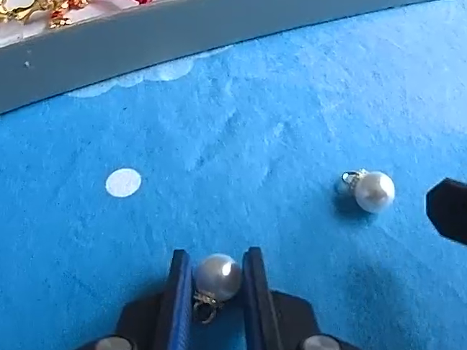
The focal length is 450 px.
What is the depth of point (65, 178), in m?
0.153
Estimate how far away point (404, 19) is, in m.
0.220
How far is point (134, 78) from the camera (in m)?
0.186
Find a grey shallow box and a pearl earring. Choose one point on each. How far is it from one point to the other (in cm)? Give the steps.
Grey shallow box: pixel (4, 66), depth ≈ 15.5 cm
Pearl earring: pixel (372, 190), depth ≈ 13.8 cm
Gap across the image ≈ 14.0 cm
Depth gap = 15.5 − 13.8 = 1.7 cm
Straight-line distance = √(gap across the image² + depth gap²) = √(14.0² + 1.7²) = 14.1 cm
